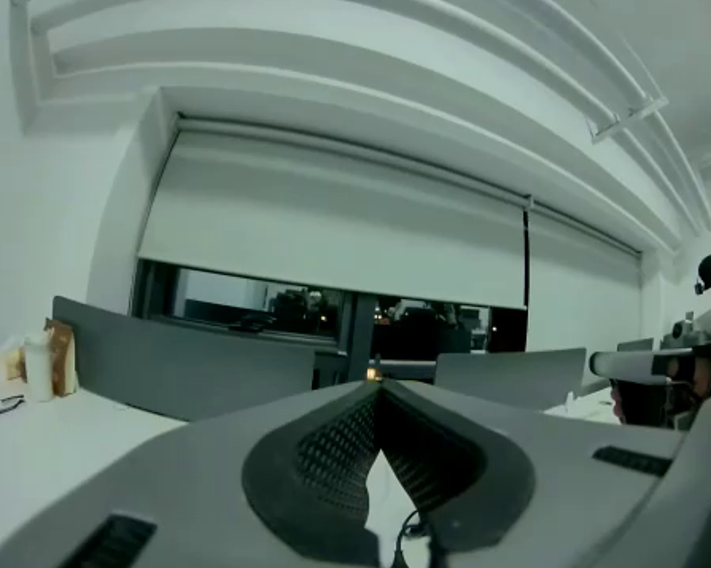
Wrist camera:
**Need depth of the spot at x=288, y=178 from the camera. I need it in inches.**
The depth is 34.4 inches.

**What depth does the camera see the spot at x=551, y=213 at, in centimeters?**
I'd say 108.3 centimeters.

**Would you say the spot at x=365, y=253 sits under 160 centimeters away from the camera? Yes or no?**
yes

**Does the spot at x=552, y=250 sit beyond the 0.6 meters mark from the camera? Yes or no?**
yes

